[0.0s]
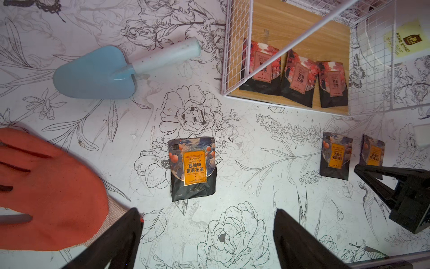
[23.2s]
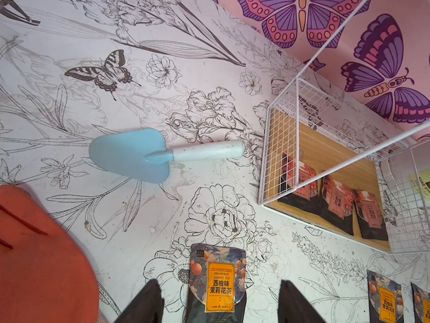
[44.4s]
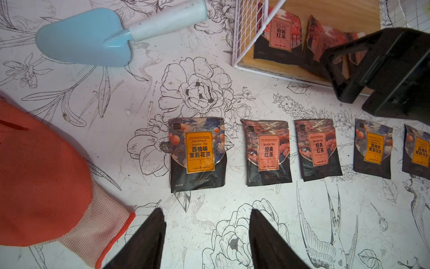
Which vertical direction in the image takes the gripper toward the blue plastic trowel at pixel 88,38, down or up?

up

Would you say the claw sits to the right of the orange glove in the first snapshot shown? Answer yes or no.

yes

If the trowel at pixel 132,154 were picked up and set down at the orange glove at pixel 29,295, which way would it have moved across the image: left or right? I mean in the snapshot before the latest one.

left

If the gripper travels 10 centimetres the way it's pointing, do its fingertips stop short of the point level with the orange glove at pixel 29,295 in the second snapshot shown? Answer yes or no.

no

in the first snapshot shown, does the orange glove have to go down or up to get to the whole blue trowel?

up

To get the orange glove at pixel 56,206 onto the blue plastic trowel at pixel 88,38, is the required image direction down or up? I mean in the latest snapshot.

up

